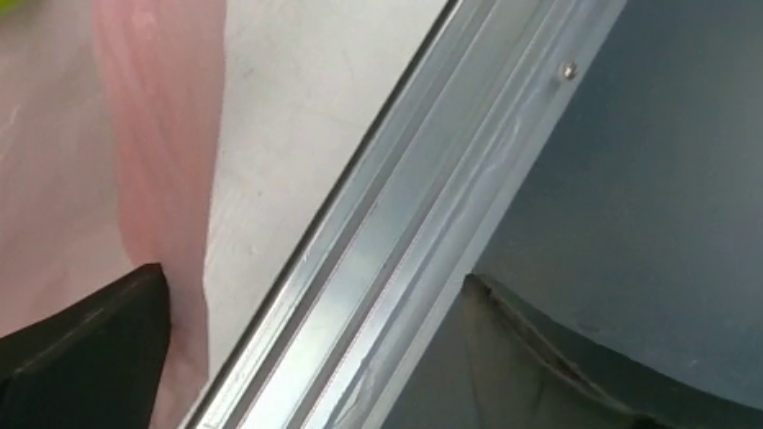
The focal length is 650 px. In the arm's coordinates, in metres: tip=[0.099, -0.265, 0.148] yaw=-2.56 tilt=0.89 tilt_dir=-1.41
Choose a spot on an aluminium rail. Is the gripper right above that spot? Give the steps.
Aluminium rail: at (390, 252)
Going straight down, the gripper lands at: (187, 222)
Offset right in the image ≈ 0.099 m
Offset up in the image ≈ -0.019 m
Image right, in the arm's axes = (cos(yaw), sin(yaw)) = (cos(-2.56), sin(-2.56)) = (-0.836, -0.549)
Image up, in the arm's axes = (-sin(yaw), cos(yaw)) = (0.549, -0.836)
Move = offset right × image right + offset up × image up = 0.099 × (-0.836, -0.549) + (-0.019) × (0.549, -0.836) = (-0.093, -0.038) m
Goal = tip + move = (0.099, -0.265) + (-0.093, -0.038) = (0.006, -0.303) m
Distance to move = √((-0.093)² + (-0.038)²) = 0.100 m
Lined up (within 0.02 m)? 0.100 ≥ 0.02, so no
